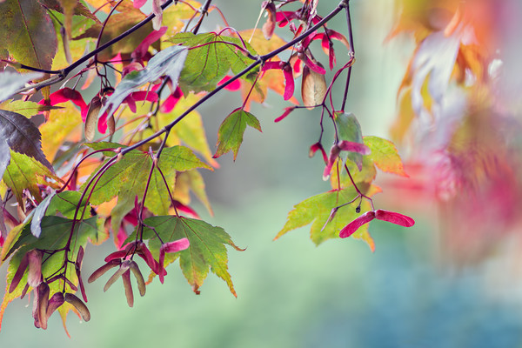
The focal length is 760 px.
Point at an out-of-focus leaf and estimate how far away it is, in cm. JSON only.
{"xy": [323, 212], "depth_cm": 38.1}
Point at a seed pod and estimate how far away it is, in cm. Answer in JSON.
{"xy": [312, 87], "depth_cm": 33.3}
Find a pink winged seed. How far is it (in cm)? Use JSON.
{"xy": [394, 217], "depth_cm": 31.1}
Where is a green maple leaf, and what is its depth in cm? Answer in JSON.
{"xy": [138, 176], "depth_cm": 35.3}
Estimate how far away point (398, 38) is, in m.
0.315
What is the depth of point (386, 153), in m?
0.365
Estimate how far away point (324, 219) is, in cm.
38.3
